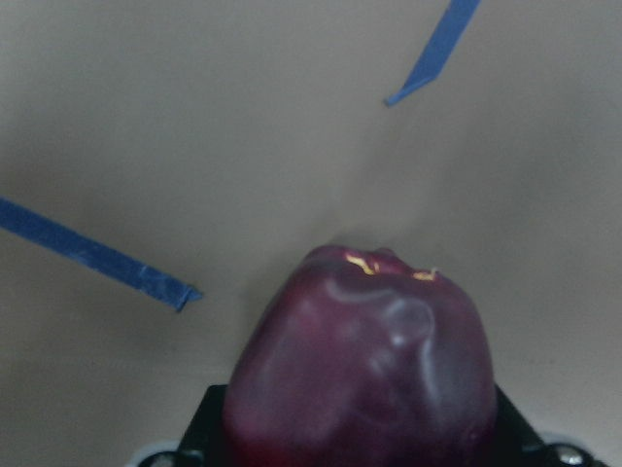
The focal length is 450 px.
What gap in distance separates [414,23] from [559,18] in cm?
5.8

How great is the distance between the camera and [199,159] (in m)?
0.16

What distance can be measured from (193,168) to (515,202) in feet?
0.41

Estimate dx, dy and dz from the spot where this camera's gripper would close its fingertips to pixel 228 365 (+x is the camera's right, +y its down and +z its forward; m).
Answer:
(-0.045, -0.007, 0.013)

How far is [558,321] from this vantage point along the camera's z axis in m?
0.19

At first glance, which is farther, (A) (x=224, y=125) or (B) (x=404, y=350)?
(A) (x=224, y=125)

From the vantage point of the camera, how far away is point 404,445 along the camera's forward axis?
0.13m

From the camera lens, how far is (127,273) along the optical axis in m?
0.16

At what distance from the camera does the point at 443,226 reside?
0.18m

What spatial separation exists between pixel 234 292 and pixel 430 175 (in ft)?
0.28

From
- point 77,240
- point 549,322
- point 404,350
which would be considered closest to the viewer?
point 404,350

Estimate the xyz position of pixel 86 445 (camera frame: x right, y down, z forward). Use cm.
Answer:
(-8.6, 8.0, 17.1)

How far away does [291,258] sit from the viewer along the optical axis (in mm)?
170

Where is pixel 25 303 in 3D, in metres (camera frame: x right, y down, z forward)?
(-0.102, 0.024, 0.159)

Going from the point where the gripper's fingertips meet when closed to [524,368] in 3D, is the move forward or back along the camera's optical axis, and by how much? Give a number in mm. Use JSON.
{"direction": "forward", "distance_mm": 33}

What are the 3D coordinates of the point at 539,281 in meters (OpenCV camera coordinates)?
(0.094, 0.019, 0.187)

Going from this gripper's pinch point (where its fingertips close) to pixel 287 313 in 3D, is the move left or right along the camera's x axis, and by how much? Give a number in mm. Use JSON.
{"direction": "left", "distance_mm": 21}

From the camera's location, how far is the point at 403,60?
164mm

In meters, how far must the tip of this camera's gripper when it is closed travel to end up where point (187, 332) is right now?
0.06

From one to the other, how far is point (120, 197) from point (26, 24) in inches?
2.44

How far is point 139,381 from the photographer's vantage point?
170 mm

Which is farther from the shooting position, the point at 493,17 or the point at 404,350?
the point at 493,17

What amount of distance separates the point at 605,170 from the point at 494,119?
5.4 cm

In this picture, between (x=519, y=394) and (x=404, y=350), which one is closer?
(x=404, y=350)

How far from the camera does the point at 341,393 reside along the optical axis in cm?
12.9

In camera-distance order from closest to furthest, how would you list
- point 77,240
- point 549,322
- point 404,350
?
point 404,350 → point 77,240 → point 549,322

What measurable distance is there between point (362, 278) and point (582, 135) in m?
0.11
